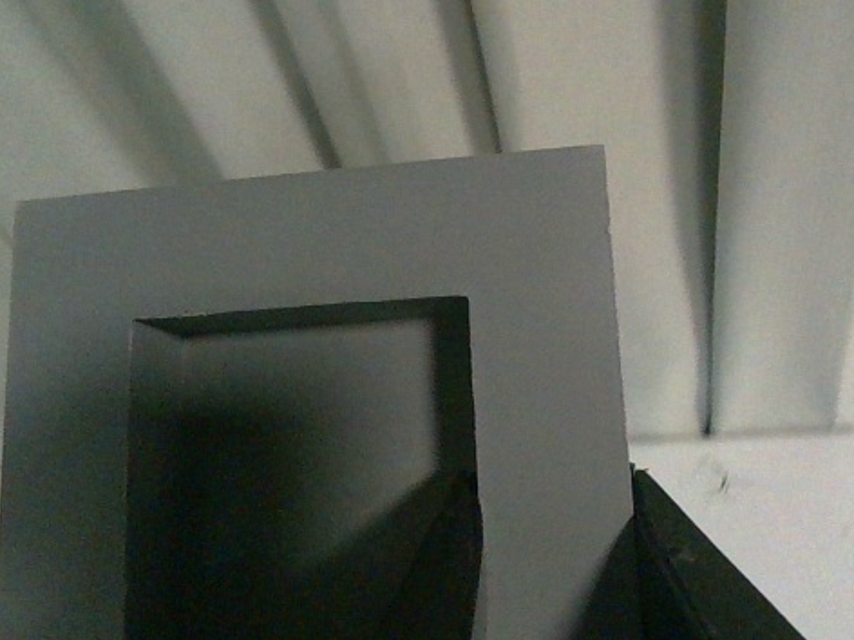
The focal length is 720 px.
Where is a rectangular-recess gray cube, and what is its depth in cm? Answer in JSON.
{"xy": [266, 371], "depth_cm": 11.2}
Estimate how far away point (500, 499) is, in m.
0.09
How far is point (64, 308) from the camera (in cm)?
10.2
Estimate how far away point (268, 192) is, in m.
0.10
